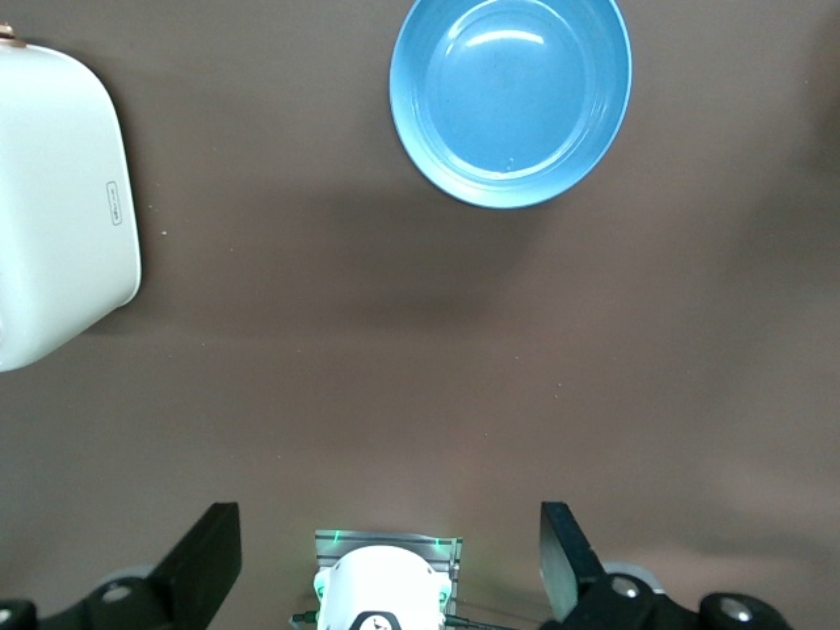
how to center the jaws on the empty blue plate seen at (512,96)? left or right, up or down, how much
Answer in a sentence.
The alignment correction needed for the empty blue plate seen at (512,96) in the tool frame is 3.4 in to the right and 9.1 in up.
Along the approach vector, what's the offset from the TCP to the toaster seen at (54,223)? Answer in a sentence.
Projected onto the approach axis, the distance from the fingertips to the toaster seen at (54,223) comes to 8.5 in.
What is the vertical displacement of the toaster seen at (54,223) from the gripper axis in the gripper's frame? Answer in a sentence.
In the wrist camera image, the vertical offset of the toaster seen at (54,223) from the gripper's pointing line is 4.5 in up.
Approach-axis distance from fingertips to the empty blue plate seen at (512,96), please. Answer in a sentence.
The approach depth from the fingertips to the empty blue plate seen at (512,96) is about 11.6 in.
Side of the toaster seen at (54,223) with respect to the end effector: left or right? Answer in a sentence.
Aligning the TCP with the toaster seen at (54,223) requires a shift to the left.
